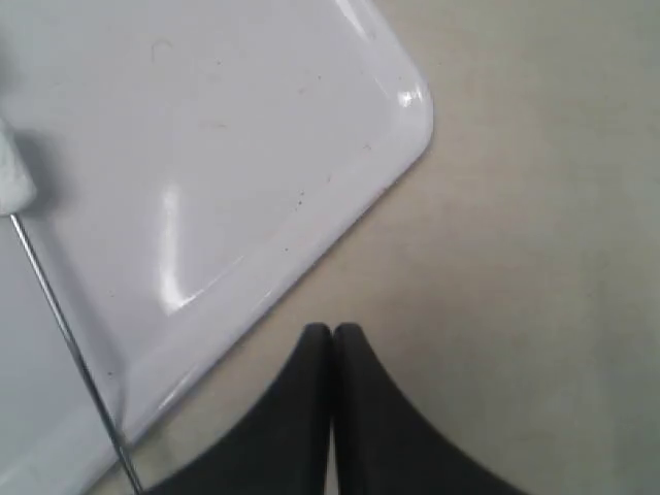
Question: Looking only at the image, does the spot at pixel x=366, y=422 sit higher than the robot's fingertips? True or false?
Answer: False.

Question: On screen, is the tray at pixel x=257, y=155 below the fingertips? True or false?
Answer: False.

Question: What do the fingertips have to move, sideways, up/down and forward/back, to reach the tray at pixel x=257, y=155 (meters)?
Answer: left: 0.031 / up: 0.026 / forward: 0.102

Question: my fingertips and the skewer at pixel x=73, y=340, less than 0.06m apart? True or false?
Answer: False.

